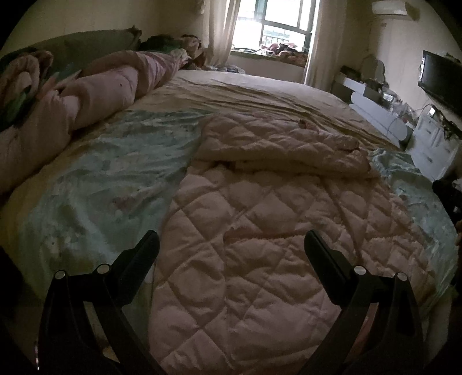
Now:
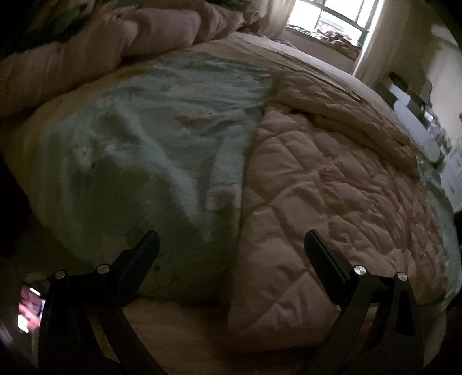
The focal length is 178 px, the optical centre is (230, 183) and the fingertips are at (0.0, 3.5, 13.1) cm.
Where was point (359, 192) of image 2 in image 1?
[269, 244]
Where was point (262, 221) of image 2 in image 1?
[161, 293]
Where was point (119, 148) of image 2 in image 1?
[73, 240]
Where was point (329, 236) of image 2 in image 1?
[226, 297]
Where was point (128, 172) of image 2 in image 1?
[80, 260]
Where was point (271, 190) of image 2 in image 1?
[168, 268]
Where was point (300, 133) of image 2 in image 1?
[210, 195]
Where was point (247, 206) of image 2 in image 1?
[155, 280]
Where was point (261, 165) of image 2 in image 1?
[165, 244]
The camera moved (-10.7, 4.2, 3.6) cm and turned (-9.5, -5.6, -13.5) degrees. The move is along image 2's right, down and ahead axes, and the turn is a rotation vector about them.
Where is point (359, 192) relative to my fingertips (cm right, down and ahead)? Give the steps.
Match in image 1: (269, 244)
Lens distortion: too large to triangulate
Depth ≈ 18.3 cm
Right of the camera ≈ 16.3 cm
Down from the camera ≈ 1.2 cm
From the fingertips = (right, down, depth) - fingertips = (16.3, 1.2, 18.3) - (0.0, 3.5, 13.1) = (16.3, -2.3, 5.2) cm
Between the fingers? no
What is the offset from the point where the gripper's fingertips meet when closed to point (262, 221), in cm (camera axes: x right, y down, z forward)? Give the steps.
Match in image 1: (161, 293)
Lens distortion: too large to triangulate
Depth ≈ 14.2 cm
Right of the camera = (x - centre x) * depth / focal length = (262 - 230) * 14.2 / 178 = 2.6 cm
Down from the camera = (y - centre y) * depth / focal length = (221 - 183) * 14.2 / 178 = 3.0 cm
From the fingertips = (right, down, depth) - fingertips = (2.6, 3.0, 14.2) - (0.0, 3.5, 13.1) = (2.6, -0.5, 1.1) cm
Between the fingers? maybe
